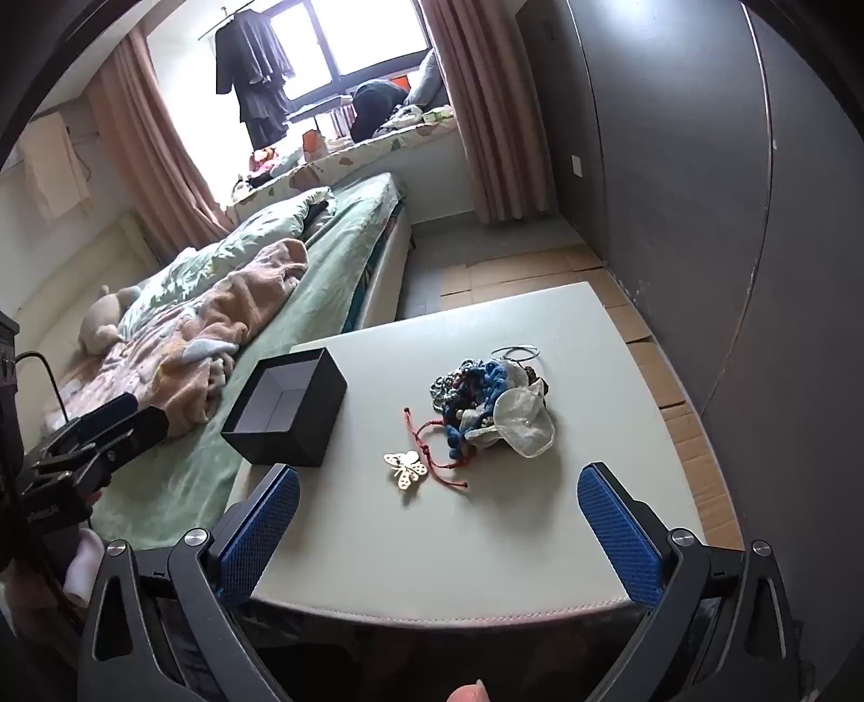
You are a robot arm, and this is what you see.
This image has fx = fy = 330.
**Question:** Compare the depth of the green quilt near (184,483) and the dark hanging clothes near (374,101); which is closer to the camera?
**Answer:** the green quilt

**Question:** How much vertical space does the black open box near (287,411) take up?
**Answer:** about 0.060 m

